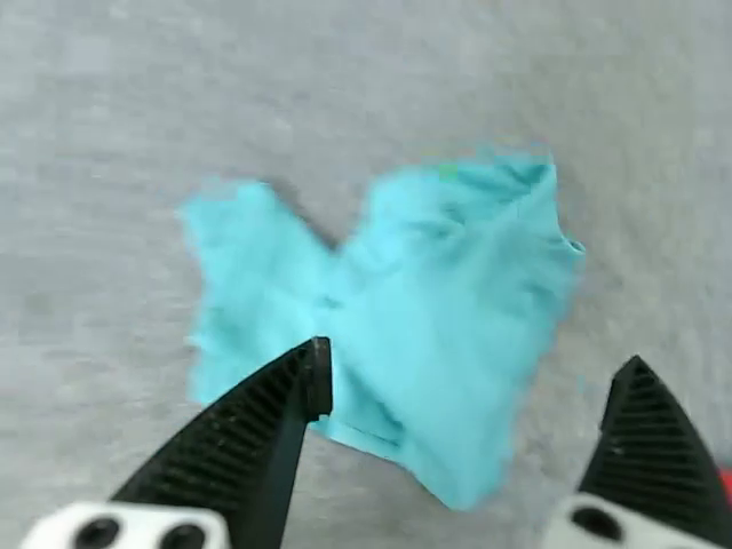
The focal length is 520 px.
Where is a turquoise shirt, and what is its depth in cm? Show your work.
Location: (436, 286)
Edge pixels: (197, 348), (556, 328)
Apparent size = sqrt((556 - 197)**2 + (348 - 328)**2) = 360 px
Physical size ~ 20.0 cm
Depth = focal length * physical size / apparent size = 520 * 20.0 / 360 = 28.9 cm
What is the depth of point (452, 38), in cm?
29.5
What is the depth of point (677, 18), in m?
0.306
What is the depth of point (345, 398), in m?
0.275
